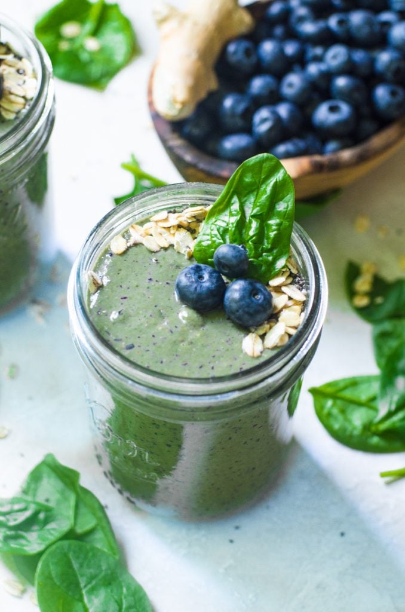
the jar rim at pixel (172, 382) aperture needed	8.0 centimeters
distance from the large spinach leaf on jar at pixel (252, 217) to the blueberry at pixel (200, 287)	2.9 centimeters
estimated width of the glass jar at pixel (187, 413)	7.1 centimeters
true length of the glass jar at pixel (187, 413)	10.9 centimeters
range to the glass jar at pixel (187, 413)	39.2 centimeters
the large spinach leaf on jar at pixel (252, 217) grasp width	2.6 centimeters
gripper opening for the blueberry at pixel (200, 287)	1.6 centimeters
